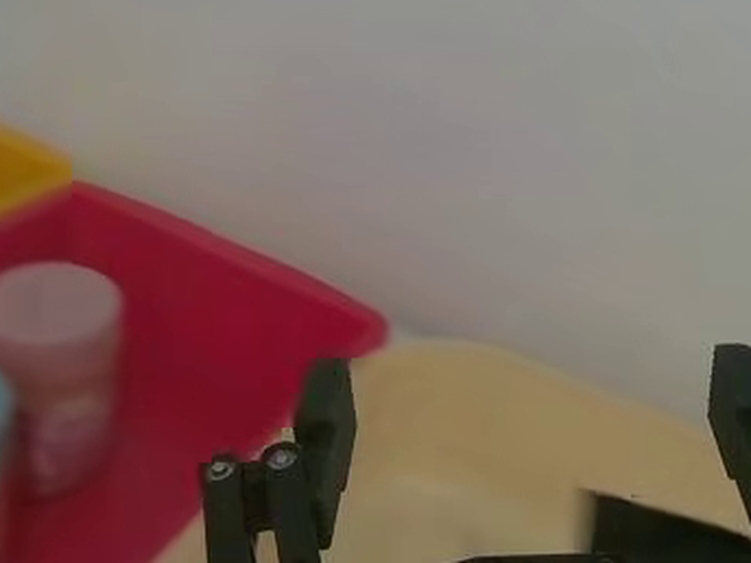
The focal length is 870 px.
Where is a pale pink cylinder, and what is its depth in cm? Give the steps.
Location: (46, 319)
Endpoints: (48, 262), (48, 494)
Size in pixels = 494 - 262 = 232 px
Actual size: about 9.0 cm
Depth = focal length * actual size / size in pixels = 870 * 9.0 / 232 = 33.8 cm
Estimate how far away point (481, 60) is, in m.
0.434
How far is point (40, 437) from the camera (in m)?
0.320
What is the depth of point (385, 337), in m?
0.375
